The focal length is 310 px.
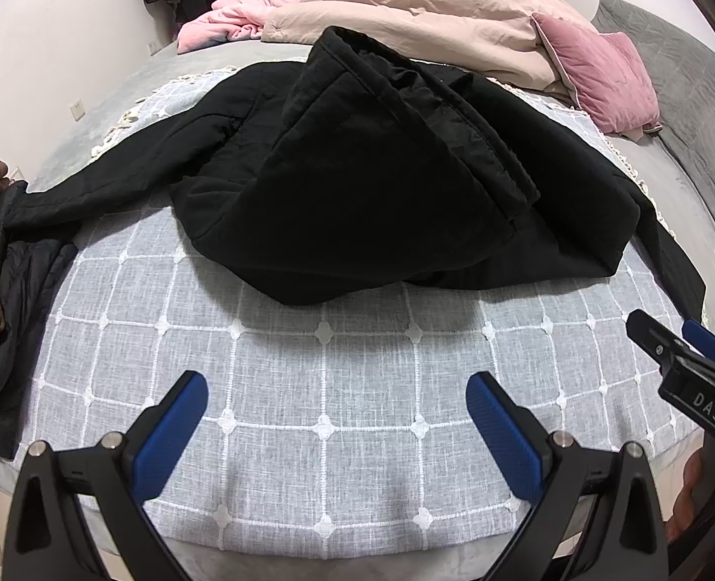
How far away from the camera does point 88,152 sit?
0.31 metres

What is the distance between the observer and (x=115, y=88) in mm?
439

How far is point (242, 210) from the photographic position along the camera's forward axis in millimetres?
143

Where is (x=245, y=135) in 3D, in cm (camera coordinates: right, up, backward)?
(-12.3, 17.5, -29.6)

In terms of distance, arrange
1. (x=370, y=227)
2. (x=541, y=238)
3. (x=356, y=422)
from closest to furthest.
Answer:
(x=370, y=227) → (x=356, y=422) → (x=541, y=238)

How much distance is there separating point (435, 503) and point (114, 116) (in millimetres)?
708

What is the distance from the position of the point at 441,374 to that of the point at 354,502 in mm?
104

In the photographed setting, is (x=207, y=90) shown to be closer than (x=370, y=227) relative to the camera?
No

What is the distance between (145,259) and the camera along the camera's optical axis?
0.23m

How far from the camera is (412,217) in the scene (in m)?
0.14

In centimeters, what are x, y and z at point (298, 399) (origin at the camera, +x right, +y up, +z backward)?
(-3.7, -7.1, -18.8)

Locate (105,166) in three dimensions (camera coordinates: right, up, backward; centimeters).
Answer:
(-30.8, 15.6, -26.0)

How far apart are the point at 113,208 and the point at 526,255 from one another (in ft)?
1.30

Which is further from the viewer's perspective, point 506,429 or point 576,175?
point 576,175

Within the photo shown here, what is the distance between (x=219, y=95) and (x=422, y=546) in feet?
1.58

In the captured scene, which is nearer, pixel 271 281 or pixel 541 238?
pixel 271 281

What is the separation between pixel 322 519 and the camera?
14.9 cm

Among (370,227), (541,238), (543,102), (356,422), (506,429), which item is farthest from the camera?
(543,102)

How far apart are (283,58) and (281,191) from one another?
0.60 meters

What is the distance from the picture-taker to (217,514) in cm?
14.2

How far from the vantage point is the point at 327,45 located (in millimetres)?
109

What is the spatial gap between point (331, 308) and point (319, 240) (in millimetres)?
82

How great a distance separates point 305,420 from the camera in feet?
0.59
